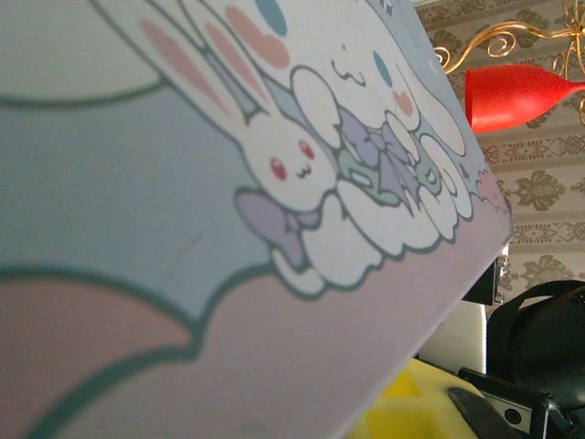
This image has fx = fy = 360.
> Distance of pixel (554, 392) from the lens?
Around 18.5 centimeters
> Give me the depth of pixel (494, 94).
Around 42.6 centimeters
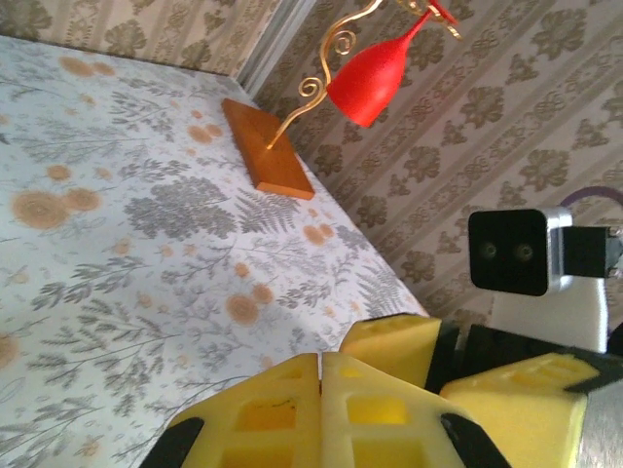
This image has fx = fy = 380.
> Distance of pixel (344, 363) from the lens?
Around 8.4 centimeters
> Give me the depth of pixel (201, 61).
Around 73.0 centimeters
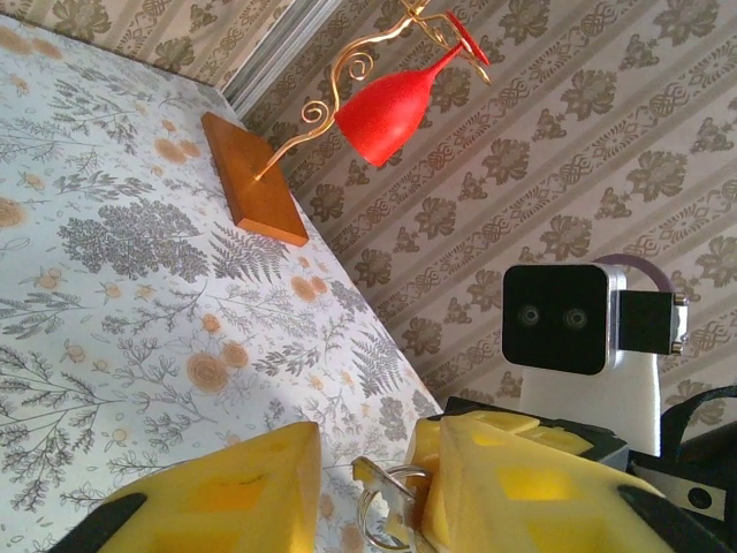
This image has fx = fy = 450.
> Distance of pixel (422, 339) from the lens?
Around 74.3 centimeters
> Give me the depth of pixel (521, 143).
Around 64.5 centimeters
